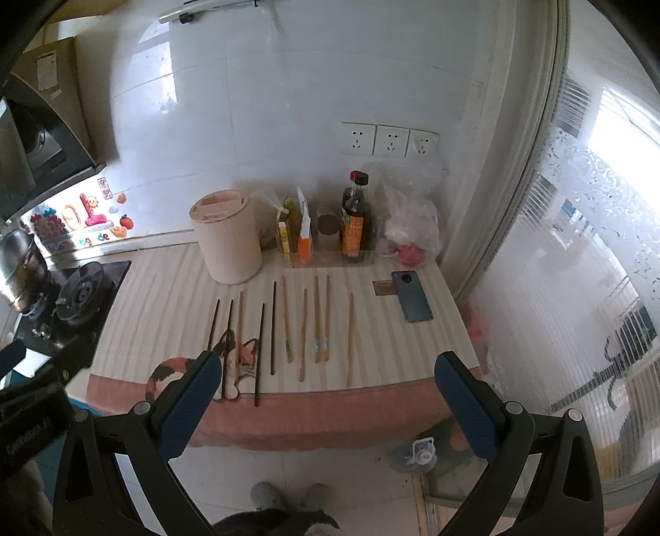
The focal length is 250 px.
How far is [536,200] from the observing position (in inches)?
16.56

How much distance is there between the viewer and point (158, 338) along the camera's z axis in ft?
1.675

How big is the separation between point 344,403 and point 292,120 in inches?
24.64

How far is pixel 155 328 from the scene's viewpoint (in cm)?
52.7

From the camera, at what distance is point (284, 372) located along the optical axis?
0.487 metres

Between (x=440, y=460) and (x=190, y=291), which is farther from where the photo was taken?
(x=440, y=460)

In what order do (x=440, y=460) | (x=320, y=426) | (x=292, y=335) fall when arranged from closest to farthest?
(x=320, y=426), (x=292, y=335), (x=440, y=460)

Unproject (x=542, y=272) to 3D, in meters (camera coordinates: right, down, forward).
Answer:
(0.487, -0.018, 0.431)

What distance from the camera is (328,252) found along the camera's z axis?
26.59 inches

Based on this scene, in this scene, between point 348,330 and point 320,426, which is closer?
point 320,426

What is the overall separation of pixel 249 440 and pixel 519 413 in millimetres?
516

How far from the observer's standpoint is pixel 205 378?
93 mm

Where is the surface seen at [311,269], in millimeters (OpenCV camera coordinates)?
(-51, -29, 677)

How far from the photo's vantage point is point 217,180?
1.958ft

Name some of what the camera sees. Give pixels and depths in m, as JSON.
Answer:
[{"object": "flat dark phone", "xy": [411, 296], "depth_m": 0.627}, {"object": "long desk", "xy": [165, 289], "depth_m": 0.610}]

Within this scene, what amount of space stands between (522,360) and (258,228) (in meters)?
0.794

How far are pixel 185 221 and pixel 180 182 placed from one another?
136mm

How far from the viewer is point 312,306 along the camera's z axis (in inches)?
23.53
